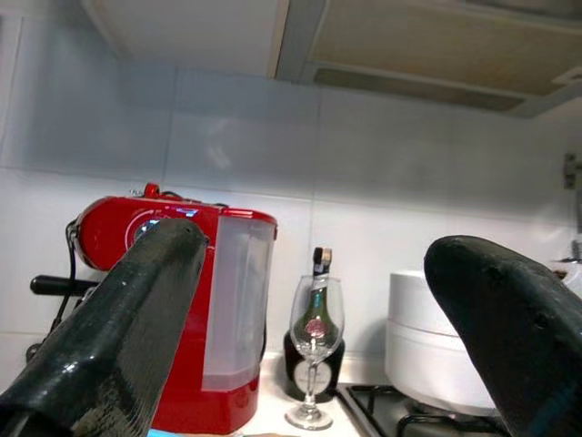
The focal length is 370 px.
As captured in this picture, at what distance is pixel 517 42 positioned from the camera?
54.0 cm

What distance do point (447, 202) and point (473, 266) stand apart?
745mm

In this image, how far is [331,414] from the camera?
518 mm

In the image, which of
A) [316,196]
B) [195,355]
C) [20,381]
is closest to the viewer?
[20,381]

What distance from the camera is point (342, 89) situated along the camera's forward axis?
737mm

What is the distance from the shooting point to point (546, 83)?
0.661 m

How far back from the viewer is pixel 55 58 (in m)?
0.655

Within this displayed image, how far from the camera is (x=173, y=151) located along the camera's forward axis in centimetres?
67.6

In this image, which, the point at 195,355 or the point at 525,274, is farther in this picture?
the point at 195,355

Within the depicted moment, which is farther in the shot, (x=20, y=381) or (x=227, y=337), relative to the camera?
(x=227, y=337)

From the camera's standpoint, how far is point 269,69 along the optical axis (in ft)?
2.231

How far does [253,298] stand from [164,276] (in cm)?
42.6

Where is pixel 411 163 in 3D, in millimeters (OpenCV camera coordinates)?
(251, -103, 761)

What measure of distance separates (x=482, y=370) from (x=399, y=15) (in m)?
0.533

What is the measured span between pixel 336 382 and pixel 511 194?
552 mm

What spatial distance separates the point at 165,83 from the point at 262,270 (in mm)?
410

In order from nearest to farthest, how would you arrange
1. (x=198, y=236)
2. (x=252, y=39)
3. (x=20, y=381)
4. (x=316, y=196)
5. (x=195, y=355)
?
(x=20, y=381) < (x=198, y=236) < (x=195, y=355) < (x=252, y=39) < (x=316, y=196)

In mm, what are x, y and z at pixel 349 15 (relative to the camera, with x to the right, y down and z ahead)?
(84, -275, 513)

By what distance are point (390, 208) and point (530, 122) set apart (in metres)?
0.388

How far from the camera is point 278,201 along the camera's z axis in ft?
2.280

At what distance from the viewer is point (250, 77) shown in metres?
0.708

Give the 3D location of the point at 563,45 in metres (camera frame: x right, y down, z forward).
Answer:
(0.400, -0.244, 0.540)

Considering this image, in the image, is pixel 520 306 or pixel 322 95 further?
pixel 322 95
